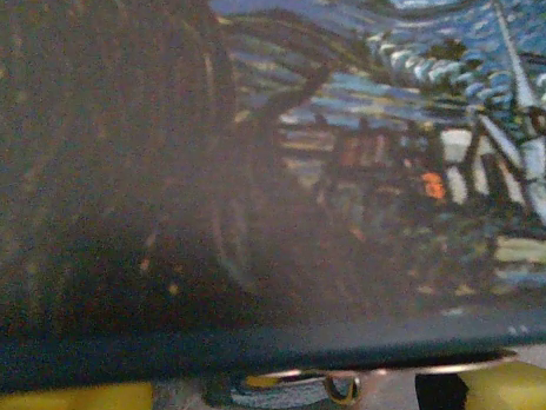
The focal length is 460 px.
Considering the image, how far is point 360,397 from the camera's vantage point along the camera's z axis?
0.363 feet

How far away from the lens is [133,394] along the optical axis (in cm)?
8.6

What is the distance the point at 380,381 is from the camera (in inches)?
4.47

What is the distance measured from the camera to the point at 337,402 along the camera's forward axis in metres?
0.10

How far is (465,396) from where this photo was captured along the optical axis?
0.231 ft

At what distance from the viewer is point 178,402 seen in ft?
0.33

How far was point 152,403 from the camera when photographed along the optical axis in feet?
0.32
